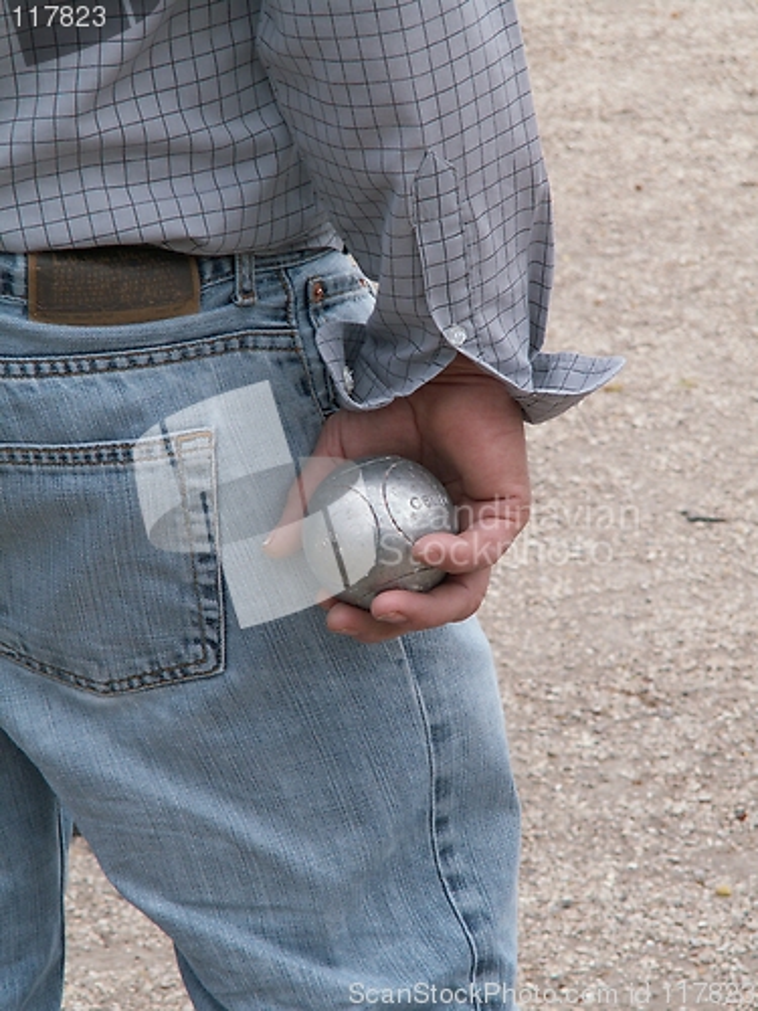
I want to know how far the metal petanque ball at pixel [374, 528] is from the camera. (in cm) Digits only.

104.1

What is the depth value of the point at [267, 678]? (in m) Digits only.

1.051

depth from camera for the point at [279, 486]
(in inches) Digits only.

41.4

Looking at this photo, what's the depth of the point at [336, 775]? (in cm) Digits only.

106.8

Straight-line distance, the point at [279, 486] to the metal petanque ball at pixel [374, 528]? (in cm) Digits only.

5.1

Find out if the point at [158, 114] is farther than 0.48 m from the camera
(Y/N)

Y.

